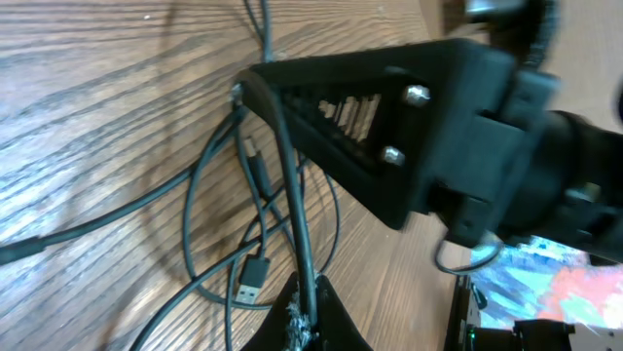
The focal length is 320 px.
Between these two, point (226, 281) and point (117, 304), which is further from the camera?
point (226, 281)

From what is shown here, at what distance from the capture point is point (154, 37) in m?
0.186

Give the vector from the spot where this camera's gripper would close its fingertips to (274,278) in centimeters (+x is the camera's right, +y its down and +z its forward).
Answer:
(-2.6, 4.0, 13.2)

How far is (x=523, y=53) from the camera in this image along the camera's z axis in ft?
0.434

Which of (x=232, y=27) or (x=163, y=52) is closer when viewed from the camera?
(x=163, y=52)

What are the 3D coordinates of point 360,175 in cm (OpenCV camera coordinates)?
(1.7, 0.0, 11.3)

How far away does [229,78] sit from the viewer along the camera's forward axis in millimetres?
229

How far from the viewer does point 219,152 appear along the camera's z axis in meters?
0.209

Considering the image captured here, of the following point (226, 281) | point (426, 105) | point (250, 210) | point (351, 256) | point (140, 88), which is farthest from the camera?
point (351, 256)

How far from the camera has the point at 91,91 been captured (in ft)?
0.504

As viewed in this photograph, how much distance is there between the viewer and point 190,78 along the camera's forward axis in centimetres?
20.1

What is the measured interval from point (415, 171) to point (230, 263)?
141 millimetres

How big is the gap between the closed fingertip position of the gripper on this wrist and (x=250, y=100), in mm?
73

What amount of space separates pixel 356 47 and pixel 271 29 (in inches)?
6.97

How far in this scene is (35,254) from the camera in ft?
0.414

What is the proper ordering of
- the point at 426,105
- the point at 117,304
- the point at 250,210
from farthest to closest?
the point at 250,210, the point at 117,304, the point at 426,105

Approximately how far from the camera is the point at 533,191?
12.4 cm

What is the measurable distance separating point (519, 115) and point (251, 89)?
3.62 inches

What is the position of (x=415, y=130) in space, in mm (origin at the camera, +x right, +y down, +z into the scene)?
(34, -15, 104)

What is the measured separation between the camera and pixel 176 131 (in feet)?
0.613

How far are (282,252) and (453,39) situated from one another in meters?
0.185

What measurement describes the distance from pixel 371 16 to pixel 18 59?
46.0 centimetres

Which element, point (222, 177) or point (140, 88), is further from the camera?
point (222, 177)

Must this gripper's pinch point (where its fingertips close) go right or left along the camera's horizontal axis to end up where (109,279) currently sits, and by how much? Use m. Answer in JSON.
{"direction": "left", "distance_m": 0.093}

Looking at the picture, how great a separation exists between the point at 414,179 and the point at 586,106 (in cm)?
87.0

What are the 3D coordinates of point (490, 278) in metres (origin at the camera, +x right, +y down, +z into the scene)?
(0.582, 0.334, 1.027)

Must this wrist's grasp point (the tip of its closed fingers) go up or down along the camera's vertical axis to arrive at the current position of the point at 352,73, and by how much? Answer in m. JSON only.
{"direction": "up", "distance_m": 0.069}
